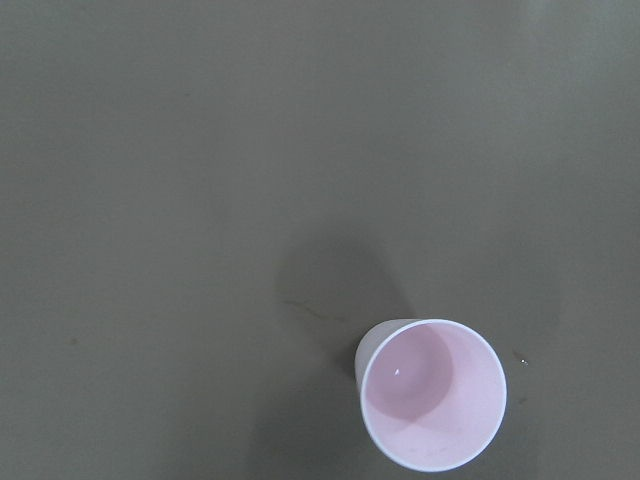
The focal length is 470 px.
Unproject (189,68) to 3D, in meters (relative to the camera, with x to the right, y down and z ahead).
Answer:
(-0.085, -0.113, 0.301)

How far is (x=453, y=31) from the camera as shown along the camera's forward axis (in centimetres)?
31.9

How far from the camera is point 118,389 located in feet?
0.950

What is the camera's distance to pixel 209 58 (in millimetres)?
302

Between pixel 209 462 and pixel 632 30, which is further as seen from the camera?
pixel 632 30

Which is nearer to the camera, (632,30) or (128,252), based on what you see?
(128,252)

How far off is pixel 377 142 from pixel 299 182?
0.059m

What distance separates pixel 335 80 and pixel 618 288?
0.797 ft

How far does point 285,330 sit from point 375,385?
6.6cm

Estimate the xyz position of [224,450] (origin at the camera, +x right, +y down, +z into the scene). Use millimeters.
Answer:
(-61, 131, 294)

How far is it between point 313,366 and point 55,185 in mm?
199

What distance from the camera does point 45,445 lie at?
0.929ft

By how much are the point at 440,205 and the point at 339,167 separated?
0.073m

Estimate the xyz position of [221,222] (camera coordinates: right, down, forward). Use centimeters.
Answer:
(-6.4, -1.3, 29.9)

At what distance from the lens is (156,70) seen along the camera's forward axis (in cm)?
29.9

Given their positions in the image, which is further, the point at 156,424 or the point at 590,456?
the point at 590,456

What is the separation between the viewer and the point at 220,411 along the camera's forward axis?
29.5 centimetres

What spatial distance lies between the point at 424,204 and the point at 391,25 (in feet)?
0.405

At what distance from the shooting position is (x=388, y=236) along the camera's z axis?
309mm

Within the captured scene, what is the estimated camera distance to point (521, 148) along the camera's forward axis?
32.0 centimetres

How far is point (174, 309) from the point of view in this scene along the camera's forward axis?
0.967ft
